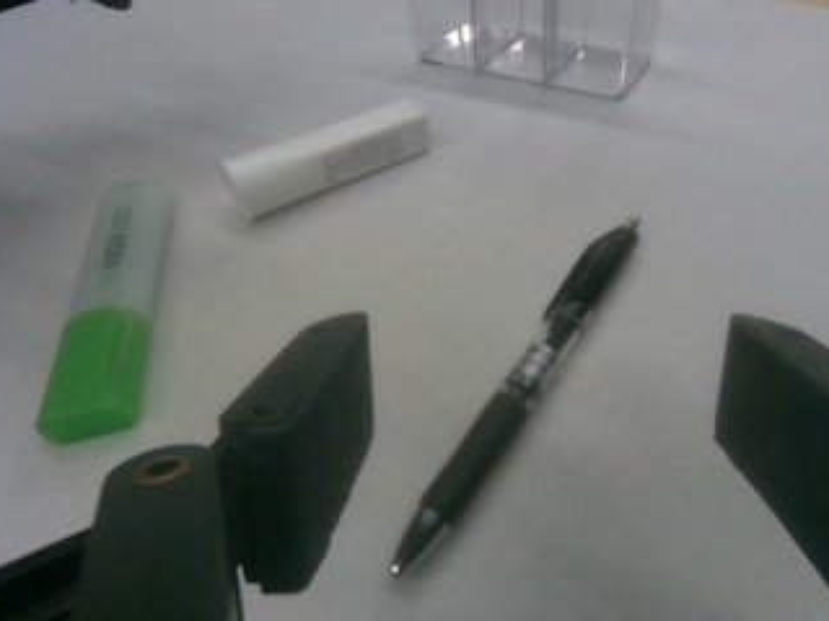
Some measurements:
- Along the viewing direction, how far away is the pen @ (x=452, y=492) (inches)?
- 5.5 inches.
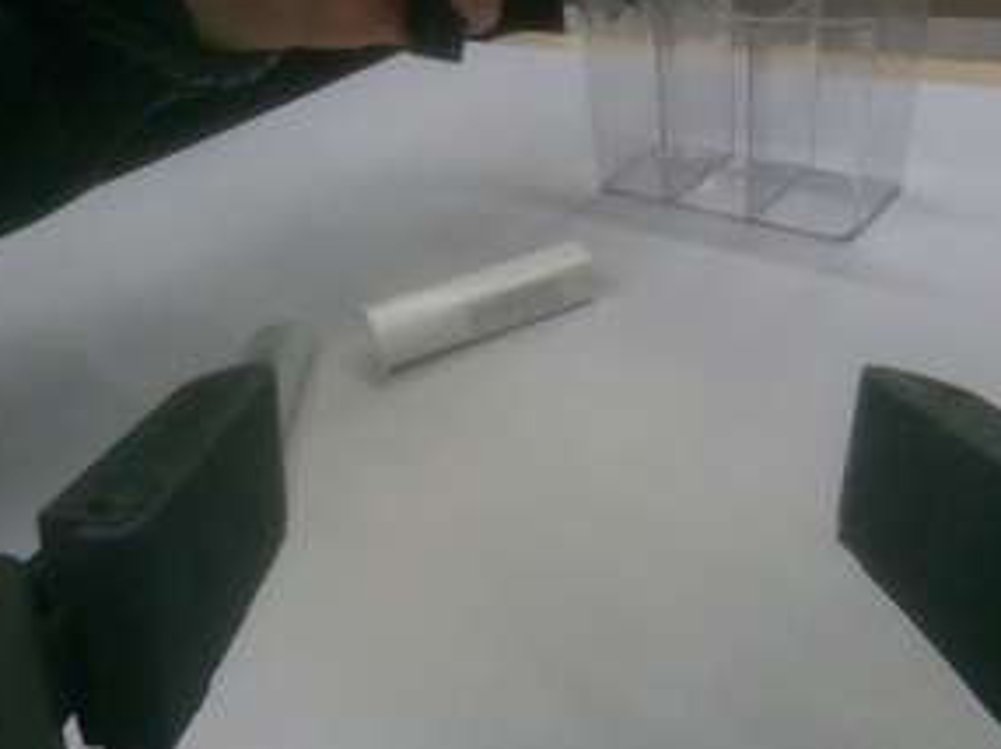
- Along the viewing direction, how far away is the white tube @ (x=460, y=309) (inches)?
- 11.1 inches.
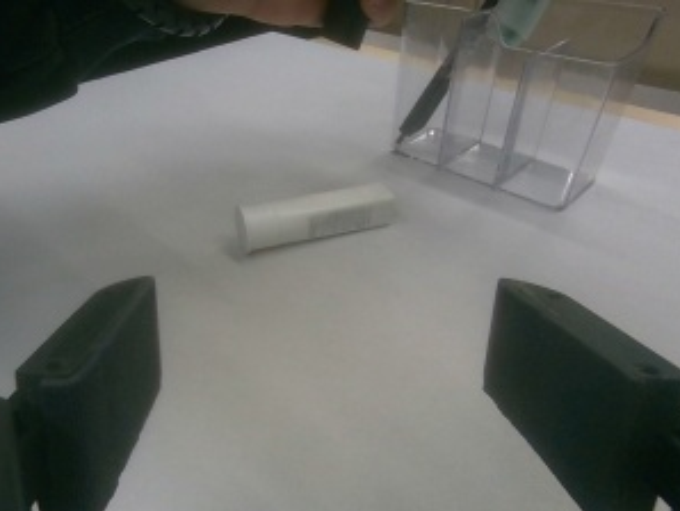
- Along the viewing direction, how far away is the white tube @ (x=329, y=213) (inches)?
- 10.7 inches.
